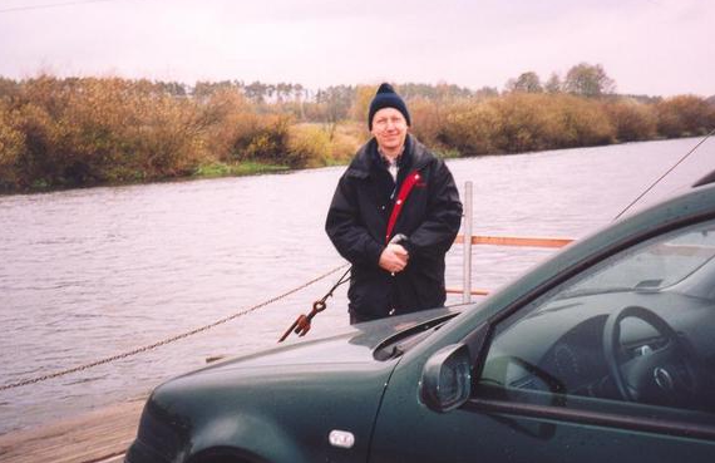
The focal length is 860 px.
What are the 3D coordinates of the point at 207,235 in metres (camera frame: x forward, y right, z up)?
(28.23, -4.91, -0.12)

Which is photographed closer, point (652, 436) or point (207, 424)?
point (652, 436)

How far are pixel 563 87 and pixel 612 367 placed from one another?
56292 millimetres

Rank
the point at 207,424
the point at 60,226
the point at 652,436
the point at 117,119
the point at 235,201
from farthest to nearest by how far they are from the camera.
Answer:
the point at 117,119 → the point at 235,201 → the point at 60,226 → the point at 207,424 → the point at 652,436

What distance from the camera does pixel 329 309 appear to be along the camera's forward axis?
601 inches

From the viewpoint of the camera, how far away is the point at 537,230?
2147 centimetres

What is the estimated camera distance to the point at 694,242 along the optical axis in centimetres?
205

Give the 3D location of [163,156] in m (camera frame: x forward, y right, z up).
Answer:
(54.62, -12.30, 4.78)

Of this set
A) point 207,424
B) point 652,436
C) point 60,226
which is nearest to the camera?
point 652,436

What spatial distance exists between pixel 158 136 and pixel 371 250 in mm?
51795

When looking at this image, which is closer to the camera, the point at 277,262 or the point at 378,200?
the point at 378,200

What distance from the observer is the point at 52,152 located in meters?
49.4

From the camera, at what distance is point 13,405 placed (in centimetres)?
1028

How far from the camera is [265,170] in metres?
58.7

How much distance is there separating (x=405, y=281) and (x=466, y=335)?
2323 millimetres

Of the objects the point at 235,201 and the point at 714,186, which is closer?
the point at 714,186

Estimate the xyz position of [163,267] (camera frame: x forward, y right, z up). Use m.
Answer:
(22.55, -5.07, -0.95)

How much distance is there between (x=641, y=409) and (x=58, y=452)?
4.54m

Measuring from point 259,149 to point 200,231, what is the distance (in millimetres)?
30377

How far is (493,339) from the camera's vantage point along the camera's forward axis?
2.17m

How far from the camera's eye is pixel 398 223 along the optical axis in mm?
4490

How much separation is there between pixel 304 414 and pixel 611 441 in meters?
0.90

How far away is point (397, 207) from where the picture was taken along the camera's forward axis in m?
4.49
